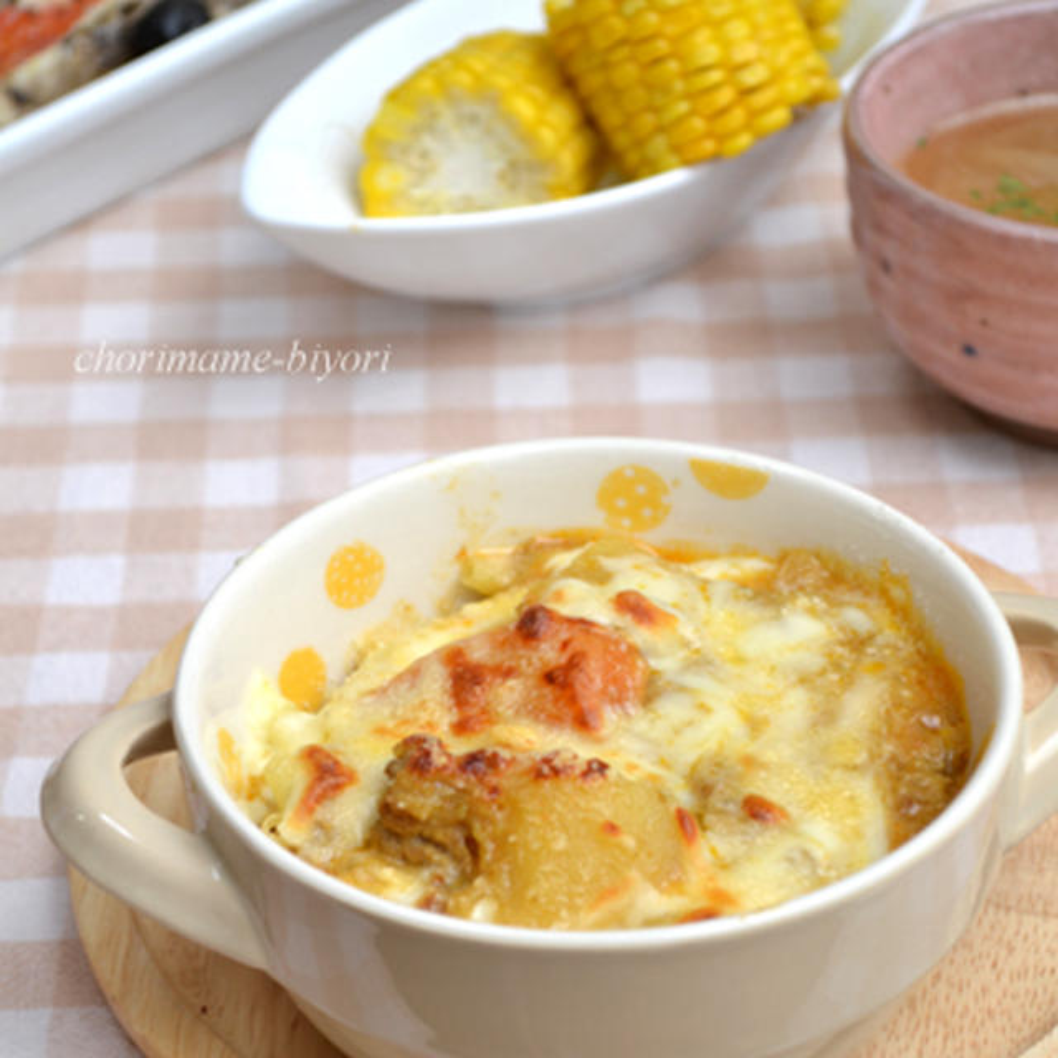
**Question:** How broad is the yellow corn cob near (478, 133)?
**Answer:** 0.053 m

**Question:** What's your best estimate of how long the potato chunk near (536, 835) is?
**Answer:** 0.047 m

**Question:** which of the yellow corn cob near (478, 133) and the potato chunk near (536, 835) does the camera see from farther away
**Answer:** the yellow corn cob

**Question:** length the baked gratin please
**Answer:** 0.112 m

**Question:** Estimate the true distance between the yellow corn cob near (478, 133) and the potato chunk near (536, 835).
**Answer:** 0.269 m

